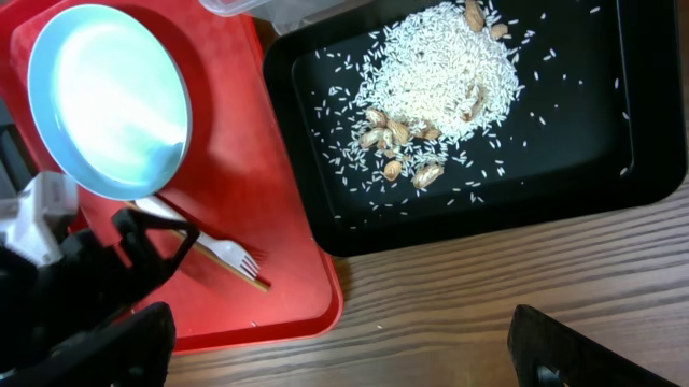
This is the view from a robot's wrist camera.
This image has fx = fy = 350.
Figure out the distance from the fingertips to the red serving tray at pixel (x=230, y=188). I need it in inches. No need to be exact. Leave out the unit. 11
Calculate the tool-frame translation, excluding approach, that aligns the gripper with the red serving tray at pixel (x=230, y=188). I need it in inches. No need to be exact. left: 4, down: 3
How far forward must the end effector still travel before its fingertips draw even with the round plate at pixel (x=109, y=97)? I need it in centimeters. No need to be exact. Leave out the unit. 29
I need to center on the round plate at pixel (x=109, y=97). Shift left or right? left
